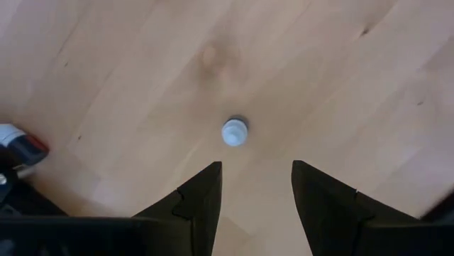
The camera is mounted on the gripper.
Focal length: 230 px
I'd like to know the width of the white-capped bottle at (235, 133).
Answer: Approx. 0.8 inches.
